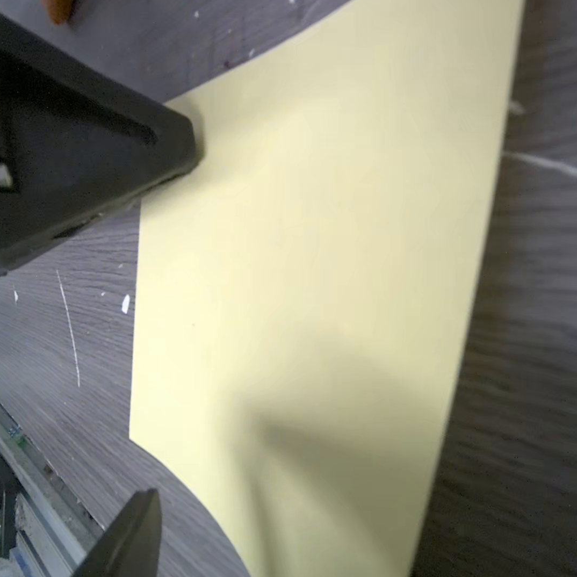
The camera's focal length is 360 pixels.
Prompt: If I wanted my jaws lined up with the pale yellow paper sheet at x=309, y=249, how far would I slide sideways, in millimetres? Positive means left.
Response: -14

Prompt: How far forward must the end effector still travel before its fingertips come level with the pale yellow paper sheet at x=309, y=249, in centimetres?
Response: 2.5

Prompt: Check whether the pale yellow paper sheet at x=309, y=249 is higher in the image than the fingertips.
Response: yes

